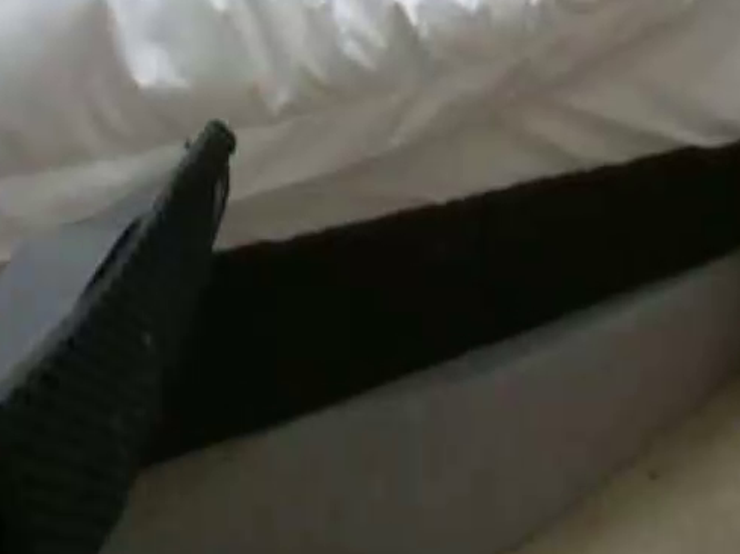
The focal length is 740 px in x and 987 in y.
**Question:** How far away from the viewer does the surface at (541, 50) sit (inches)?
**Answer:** 25.5 in

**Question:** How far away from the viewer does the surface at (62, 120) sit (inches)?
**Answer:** 18.3 in

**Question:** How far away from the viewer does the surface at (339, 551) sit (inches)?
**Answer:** 28.1 in

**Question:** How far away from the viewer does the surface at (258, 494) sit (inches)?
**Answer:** 26.2 in

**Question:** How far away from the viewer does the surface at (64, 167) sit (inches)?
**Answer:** 18.7 in

